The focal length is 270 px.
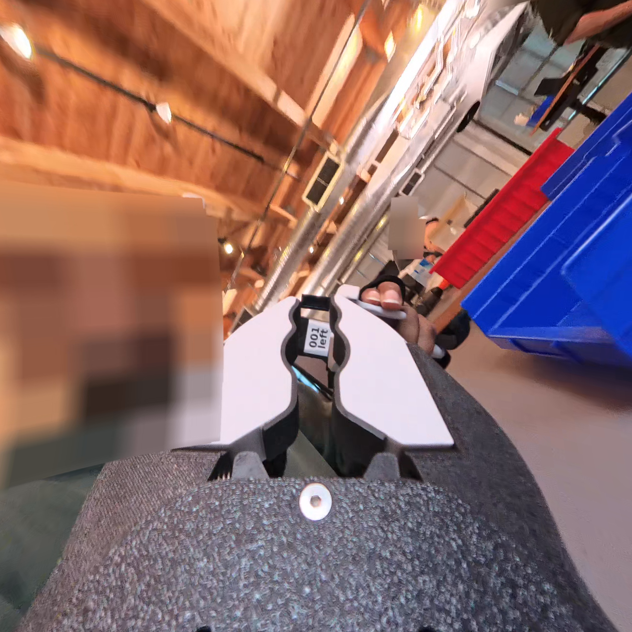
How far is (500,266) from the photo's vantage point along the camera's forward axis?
1.157 ft

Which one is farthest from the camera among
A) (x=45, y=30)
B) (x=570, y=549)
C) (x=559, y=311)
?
(x=45, y=30)

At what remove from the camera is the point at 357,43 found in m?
3.324

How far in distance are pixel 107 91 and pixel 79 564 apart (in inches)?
118.84

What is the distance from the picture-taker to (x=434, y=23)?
2910 millimetres

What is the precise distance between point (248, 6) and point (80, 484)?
3441 millimetres

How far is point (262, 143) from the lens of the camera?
10.827 ft

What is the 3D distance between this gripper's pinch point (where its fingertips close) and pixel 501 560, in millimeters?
116

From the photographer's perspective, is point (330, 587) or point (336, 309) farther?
point (336, 309)

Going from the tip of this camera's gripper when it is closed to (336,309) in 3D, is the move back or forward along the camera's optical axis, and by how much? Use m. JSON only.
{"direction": "back", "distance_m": 0.028}

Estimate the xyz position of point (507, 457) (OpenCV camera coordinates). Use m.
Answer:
(0.044, 0.032, 0.061)

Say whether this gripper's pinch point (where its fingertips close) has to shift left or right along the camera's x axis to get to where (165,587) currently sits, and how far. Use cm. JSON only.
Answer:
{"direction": "left", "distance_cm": 2.2}

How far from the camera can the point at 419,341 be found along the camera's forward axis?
242 millimetres

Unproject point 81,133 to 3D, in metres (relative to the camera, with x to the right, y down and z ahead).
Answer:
(-1.812, -1.410, 2.052)

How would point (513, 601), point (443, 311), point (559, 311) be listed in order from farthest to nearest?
point (443, 311) → point (559, 311) → point (513, 601)

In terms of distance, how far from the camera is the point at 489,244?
0.715 m

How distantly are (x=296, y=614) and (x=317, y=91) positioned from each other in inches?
174.22

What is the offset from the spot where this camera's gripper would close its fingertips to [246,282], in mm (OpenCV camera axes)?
(-1261, -600, 4682)

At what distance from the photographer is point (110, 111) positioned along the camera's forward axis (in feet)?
6.813

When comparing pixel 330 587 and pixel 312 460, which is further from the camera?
pixel 312 460

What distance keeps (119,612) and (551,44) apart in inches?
302.78

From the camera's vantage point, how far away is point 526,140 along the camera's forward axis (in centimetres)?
413.0

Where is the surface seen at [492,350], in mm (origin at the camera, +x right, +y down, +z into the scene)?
(293, 57, 440)

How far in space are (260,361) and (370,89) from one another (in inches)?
195.59

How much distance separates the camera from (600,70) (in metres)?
3.938

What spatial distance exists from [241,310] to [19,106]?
352.1 cm
